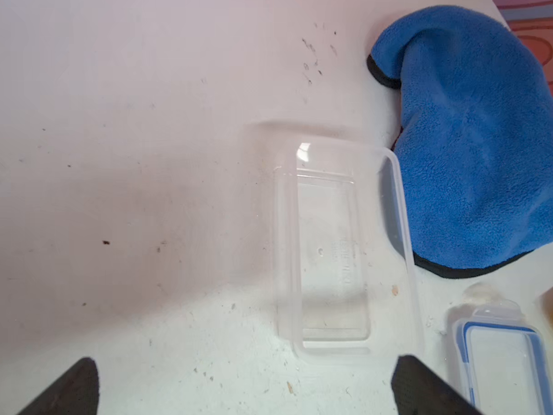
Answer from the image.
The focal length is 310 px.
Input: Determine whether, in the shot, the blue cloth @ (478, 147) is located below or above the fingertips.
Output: Above
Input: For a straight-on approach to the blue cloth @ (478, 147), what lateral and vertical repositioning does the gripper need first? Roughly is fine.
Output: Right by 20cm; up by 1cm
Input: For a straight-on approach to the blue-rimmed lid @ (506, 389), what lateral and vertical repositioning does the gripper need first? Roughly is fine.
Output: Right by 20cm; down by 14cm
